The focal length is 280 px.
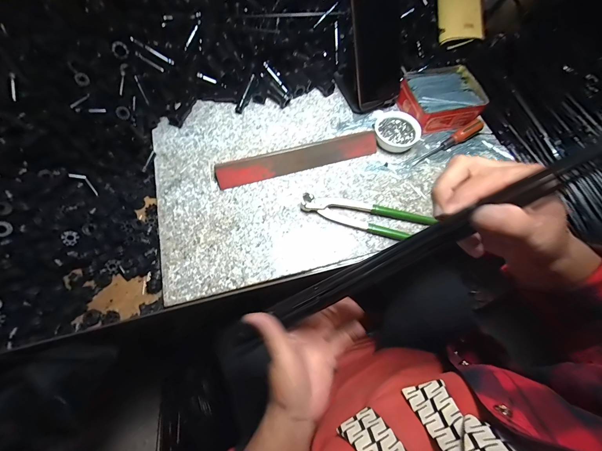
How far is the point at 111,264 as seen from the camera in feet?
1.265

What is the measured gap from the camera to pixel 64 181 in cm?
41.5

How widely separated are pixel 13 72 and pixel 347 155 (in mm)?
517

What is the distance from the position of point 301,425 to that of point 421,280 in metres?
0.283

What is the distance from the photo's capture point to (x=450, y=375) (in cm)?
29.1

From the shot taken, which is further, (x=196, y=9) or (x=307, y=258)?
(x=196, y=9)

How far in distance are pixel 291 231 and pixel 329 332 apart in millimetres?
145

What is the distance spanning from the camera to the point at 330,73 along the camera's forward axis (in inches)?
20.31

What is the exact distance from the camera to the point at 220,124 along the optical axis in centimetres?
48.1

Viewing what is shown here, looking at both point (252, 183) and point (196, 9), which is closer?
point (252, 183)

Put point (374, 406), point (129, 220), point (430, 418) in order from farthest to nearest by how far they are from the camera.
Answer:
point (129, 220) → point (374, 406) → point (430, 418)

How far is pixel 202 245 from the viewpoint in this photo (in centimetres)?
38.5

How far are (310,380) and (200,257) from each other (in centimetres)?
21.0

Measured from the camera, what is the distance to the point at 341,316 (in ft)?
1.079

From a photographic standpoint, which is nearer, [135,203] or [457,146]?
[135,203]

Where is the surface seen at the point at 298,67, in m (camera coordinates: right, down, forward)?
(-0.004, -0.294, 0.511)

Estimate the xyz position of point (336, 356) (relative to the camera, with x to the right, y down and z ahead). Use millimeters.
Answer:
(42, 159, 333)

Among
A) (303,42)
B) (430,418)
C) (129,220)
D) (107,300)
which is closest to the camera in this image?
(430,418)

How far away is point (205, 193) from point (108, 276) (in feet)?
0.571

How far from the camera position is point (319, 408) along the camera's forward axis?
27.9 centimetres

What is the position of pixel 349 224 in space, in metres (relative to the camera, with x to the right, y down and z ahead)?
(0.070, -0.001, 0.402)

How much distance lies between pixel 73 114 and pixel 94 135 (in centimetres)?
3.8

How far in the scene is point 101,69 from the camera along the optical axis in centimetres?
43.6
